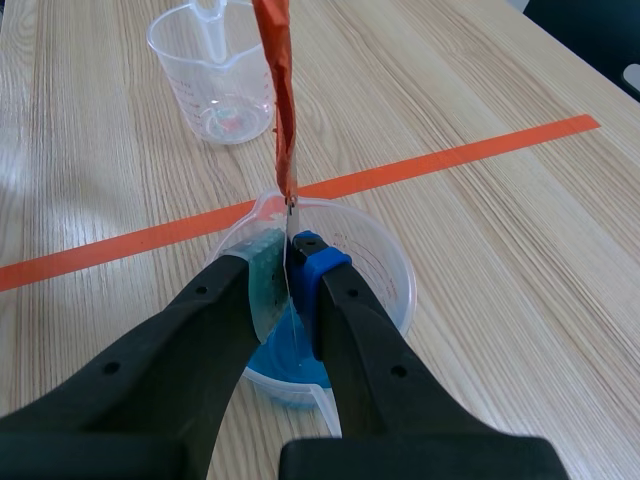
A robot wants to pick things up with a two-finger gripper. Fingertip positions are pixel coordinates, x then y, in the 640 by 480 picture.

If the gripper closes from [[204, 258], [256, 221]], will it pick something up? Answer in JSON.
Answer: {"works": false, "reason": "slips"}

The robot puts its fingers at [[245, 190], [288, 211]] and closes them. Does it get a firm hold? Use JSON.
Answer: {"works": true}

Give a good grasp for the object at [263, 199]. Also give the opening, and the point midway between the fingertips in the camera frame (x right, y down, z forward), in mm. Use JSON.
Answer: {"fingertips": [[218, 232], [250, 241]], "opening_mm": 25, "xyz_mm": [-66, -1, 283]}

